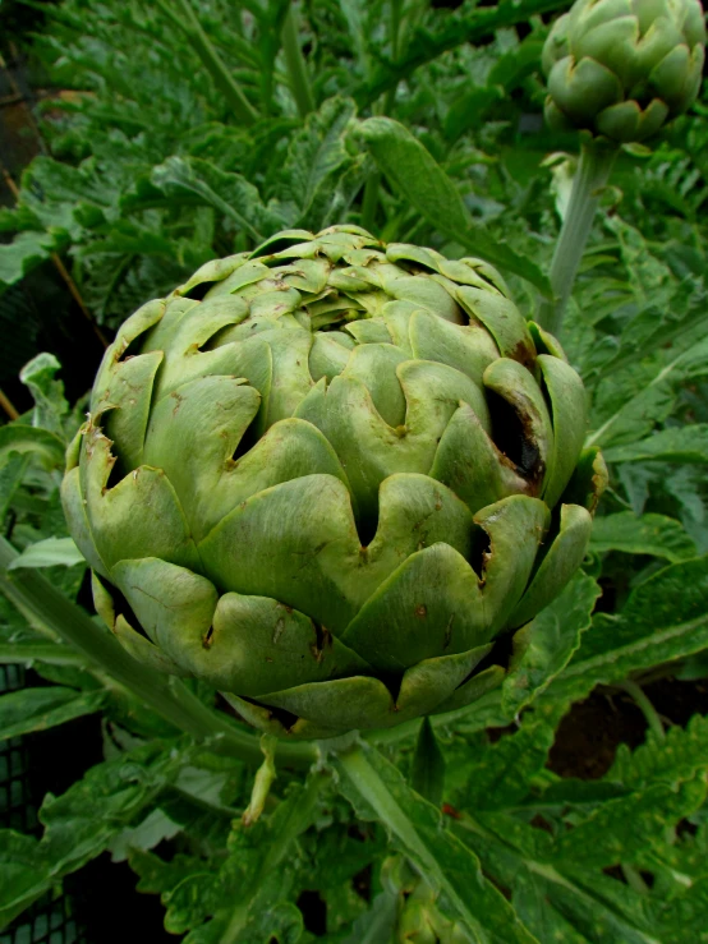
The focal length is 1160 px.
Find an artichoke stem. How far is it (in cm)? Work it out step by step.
Location: (577, 228)
Edge pixels: (548, 330), (602, 141)
Apparent size = sqrt((602 - 548)^2 + (330 - 141)^2) = 197 px
Physical size: about 6.6 cm
Depth = focal length * physical size / apparent size = 1160 * 6.6 / 197 = 38.9 cm
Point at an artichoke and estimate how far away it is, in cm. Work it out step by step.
Location: (331, 479)
Edge pixels: (74, 533), (584, 429)
Apparent size = sqrt((584 - 74)^2 + (533 - 429)^2) = 520 px
Physical size: about 11.8 cm
Depth = focal length * physical size / apparent size = 1160 * 11.8 / 520 = 26.3 cm
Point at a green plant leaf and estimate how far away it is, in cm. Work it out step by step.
Location: (437, 194)
Edge pixels: (361, 123), (547, 291)
Apparent size = sqrt((547 - 361)^2 + (291 - 123)^2) = 251 px
Physical size: about 7.9 cm
Depth = focal length * physical size / apparent size = 1160 * 7.9 / 251 = 36.5 cm
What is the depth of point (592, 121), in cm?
36.9
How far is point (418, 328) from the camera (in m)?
0.281
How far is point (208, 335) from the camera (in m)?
0.285
